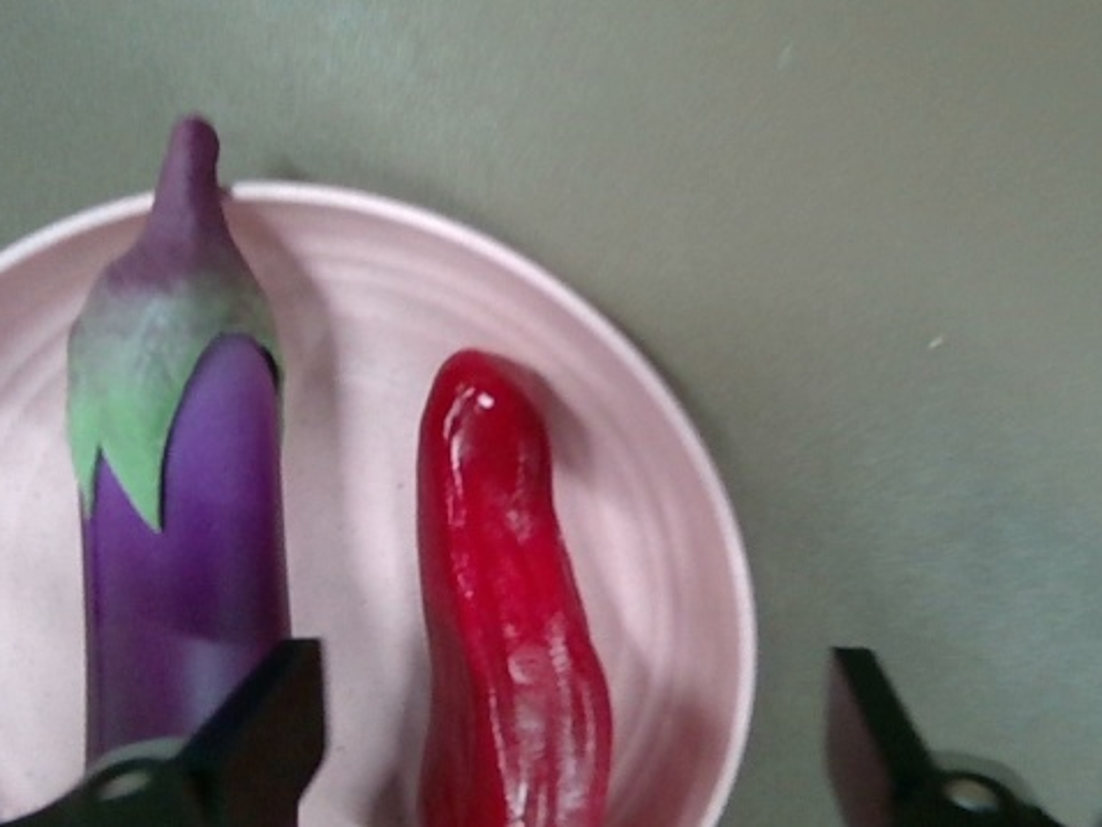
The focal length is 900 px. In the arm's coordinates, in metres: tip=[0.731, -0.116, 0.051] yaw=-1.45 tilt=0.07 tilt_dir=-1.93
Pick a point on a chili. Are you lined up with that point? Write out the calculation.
Chili: at (507, 643)
Going straight down, the gripper lands at: (577, 667)
Gap right in the picture ≈ -0.013 m
Gap up in the picture ≈ 0.006 m
Picture right, in the arm's axes = (cos(yaw), sin(yaw)) = (cos(-1.45), sin(-1.45)) = (0.121, -0.993)
Picture up, in the arm's axes = (-sin(yaw), cos(yaw)) = (0.993, 0.121)
Move = gap right × picture right + gap up × picture up = -0.013 × (0.121, -0.993) + 0.006 × (0.993, 0.121) = (0.004, 0.014) m
New position = tip + move = (0.731, -0.116) + (0.004, 0.014) = (0.735, -0.102) m
Distance to move = √(0.004² + 0.014²) = 0.015 m
Lined up (within 0.02 m)? 0.015 < 0.02, so yes
